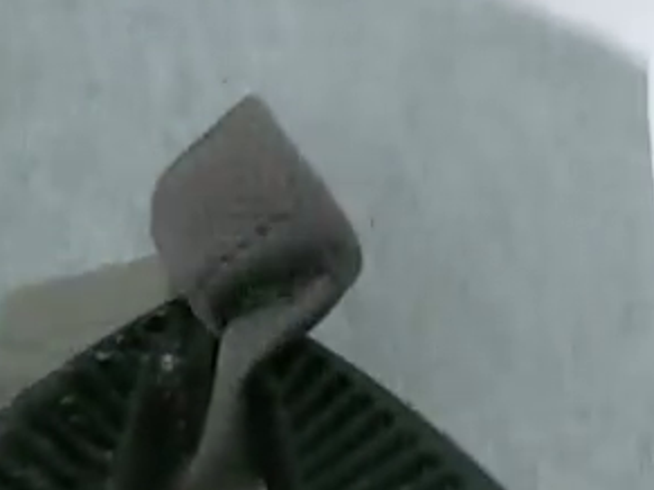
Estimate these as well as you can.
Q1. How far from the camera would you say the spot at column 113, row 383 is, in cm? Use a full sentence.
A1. The depth of the spot at column 113, row 383 is 11.3 centimeters.

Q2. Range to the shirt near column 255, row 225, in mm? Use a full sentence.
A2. Seen from the camera, the shirt near column 255, row 225 lies at a depth of 125 millimeters.

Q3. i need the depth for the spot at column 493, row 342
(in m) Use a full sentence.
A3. The spot at column 493, row 342 appears at a camera distance of 0.507 meters.

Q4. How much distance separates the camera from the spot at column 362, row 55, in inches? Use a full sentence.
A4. Measured from the camera, the spot at column 362, row 55 is 20.4 inches away.

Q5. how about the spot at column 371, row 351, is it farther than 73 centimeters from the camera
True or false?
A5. False

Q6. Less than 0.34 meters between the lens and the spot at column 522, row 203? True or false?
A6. False

